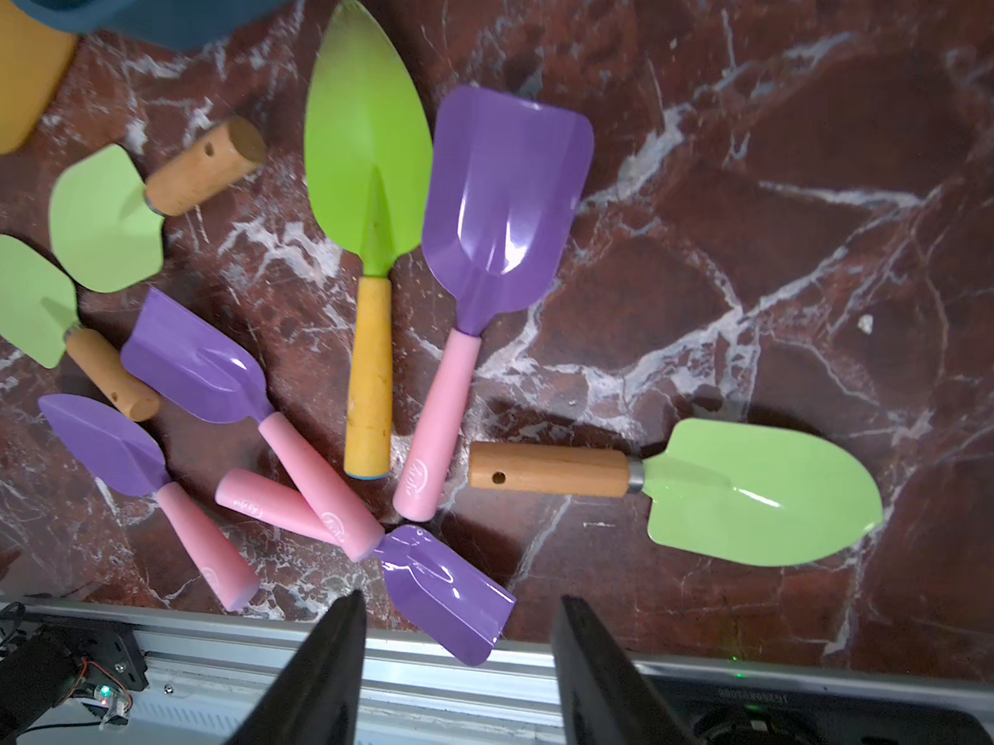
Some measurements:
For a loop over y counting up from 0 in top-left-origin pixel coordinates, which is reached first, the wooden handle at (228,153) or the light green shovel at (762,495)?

the wooden handle

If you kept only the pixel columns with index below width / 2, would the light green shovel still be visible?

no

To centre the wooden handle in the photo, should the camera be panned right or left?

left

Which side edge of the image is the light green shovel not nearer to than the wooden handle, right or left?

left

